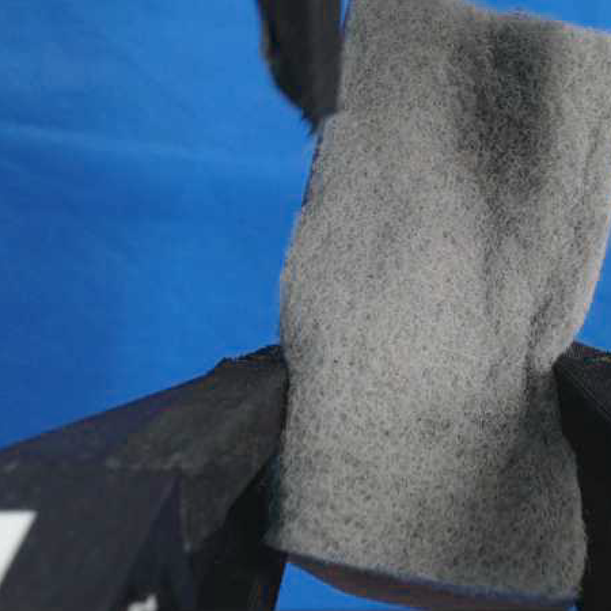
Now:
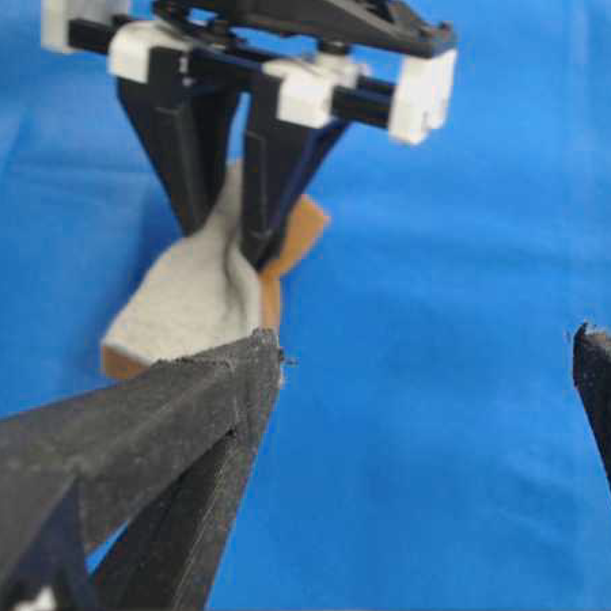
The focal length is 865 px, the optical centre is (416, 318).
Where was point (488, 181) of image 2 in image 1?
hidden
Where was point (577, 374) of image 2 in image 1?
on the gripper
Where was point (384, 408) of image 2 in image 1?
hidden
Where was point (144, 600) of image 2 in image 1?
on the gripper
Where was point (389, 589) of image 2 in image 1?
out of view
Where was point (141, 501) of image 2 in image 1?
on the gripper
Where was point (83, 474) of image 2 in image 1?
on the gripper
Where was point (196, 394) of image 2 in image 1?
on the gripper
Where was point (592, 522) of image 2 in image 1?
hidden
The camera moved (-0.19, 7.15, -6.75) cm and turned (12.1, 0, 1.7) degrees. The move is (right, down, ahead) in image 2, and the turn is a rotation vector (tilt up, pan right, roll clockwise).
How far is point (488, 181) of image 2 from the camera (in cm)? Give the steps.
In image 1: hidden, so can't triangulate
Depth by eye ~ 41.9 cm
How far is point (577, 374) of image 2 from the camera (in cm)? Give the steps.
In image 1: it moves with the camera, so can't triangulate
Depth by eye ~ 16.4 cm
